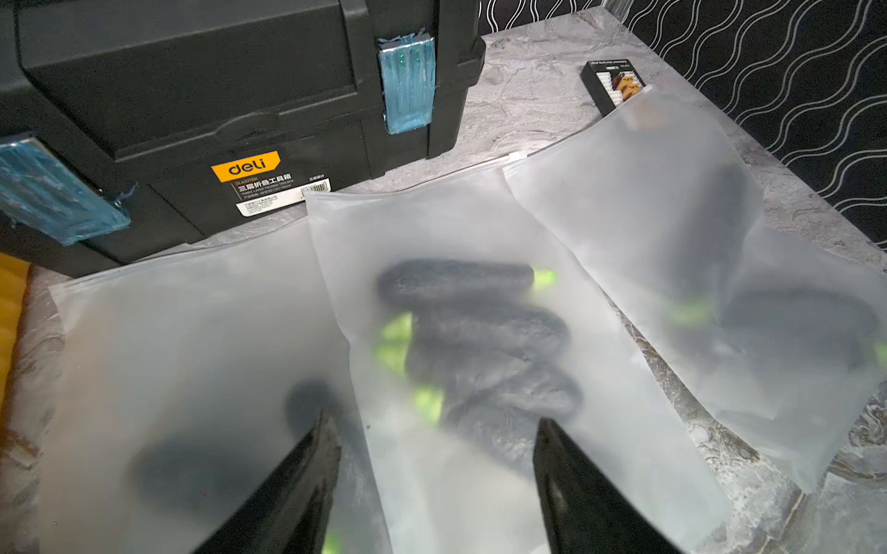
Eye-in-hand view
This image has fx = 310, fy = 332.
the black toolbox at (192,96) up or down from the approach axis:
up
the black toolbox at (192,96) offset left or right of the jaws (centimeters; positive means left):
15
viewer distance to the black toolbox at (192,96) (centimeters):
20
